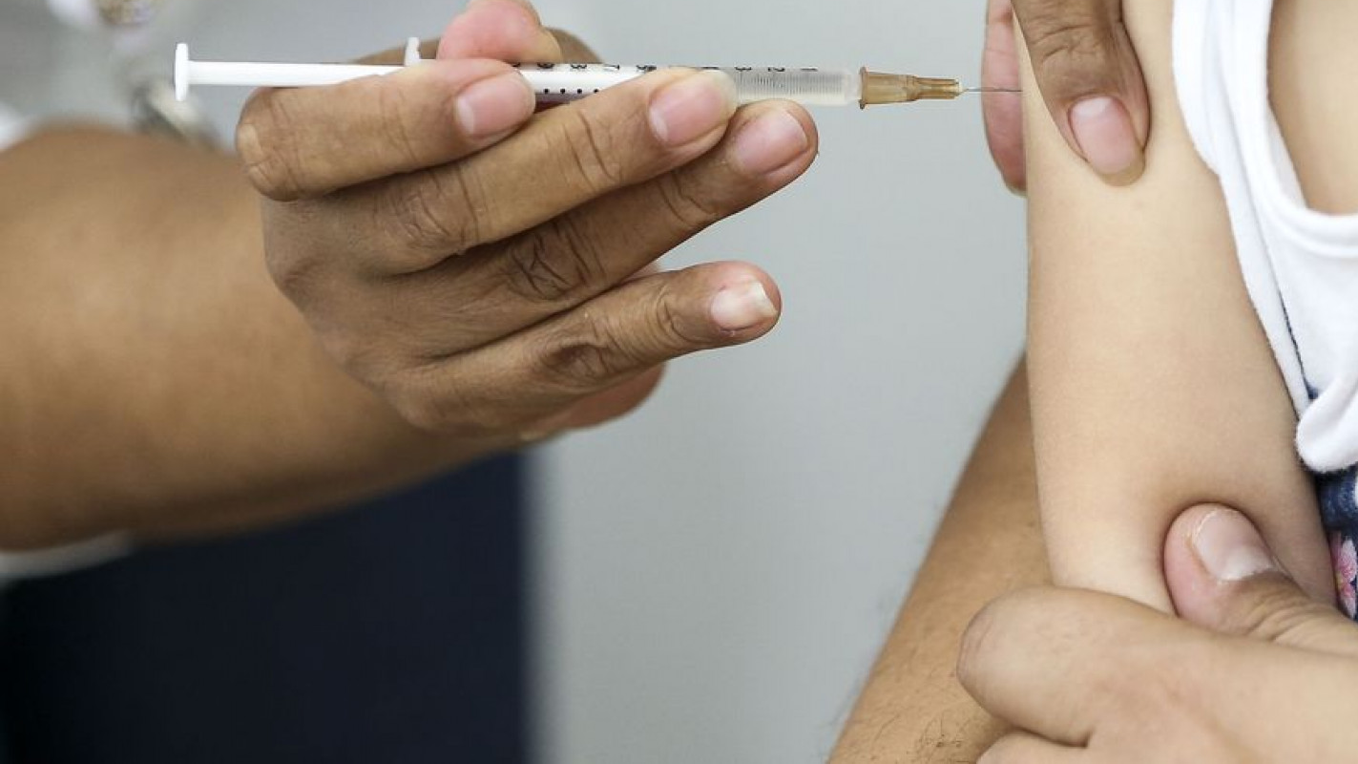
- Distance between the syringe barrel at pixel 743,77 and pixel 1177,250 please
- Approx. 89 millimeters.
- Straight-line distance, pixel 1091,480 to pixel 277,163?
- Approx. 152 millimeters.
- the depth at pixel 1092,115?
- Approx. 498 millimeters.
- Find the distance between pixel 277,163 and the camera.
- Approx. 513 millimeters.
- Camera-to-syringe barrel at pixel 743,77 range?
- Approx. 538 millimeters.
- quick q: pixel 1091,480 under 1000 millimeters from the cam?
- Yes.
